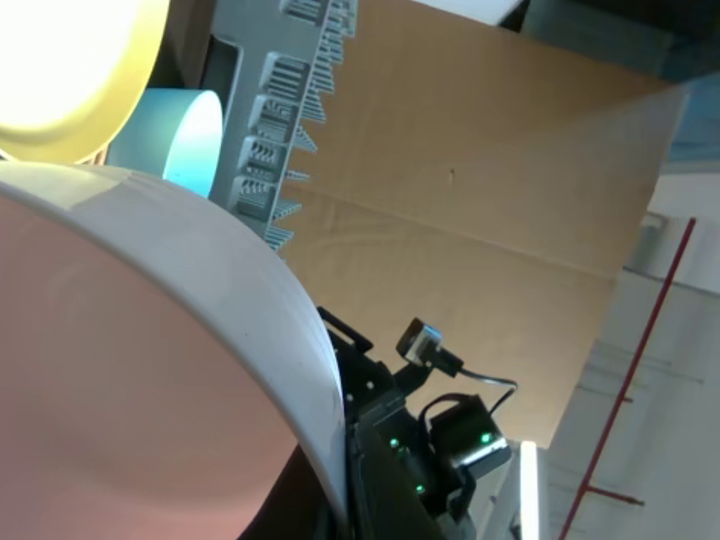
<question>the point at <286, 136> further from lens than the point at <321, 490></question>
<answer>Yes</answer>
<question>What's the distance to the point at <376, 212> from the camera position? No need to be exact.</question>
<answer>1029 mm</answer>
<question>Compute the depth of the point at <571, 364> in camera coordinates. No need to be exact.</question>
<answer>1143 mm</answer>
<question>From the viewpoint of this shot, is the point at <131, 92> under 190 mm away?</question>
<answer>No</answer>
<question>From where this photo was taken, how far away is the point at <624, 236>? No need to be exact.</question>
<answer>1093 mm</answer>
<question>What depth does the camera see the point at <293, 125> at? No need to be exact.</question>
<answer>470 mm</answer>
